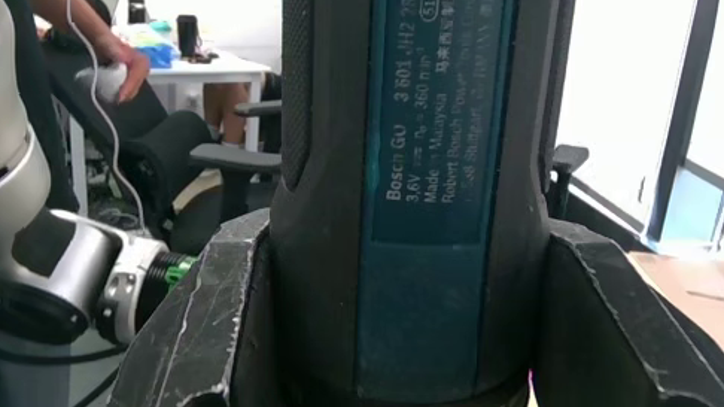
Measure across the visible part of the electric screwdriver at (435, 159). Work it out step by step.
Actual size: about 3.1 cm
Opposite edges: (284, 154), (544, 164)
Size in the image = sqrt((544 - 284)^2 + (164 - 154)^2) = 260 px
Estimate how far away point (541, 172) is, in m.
0.071
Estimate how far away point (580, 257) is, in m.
0.073
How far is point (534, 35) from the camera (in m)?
0.064
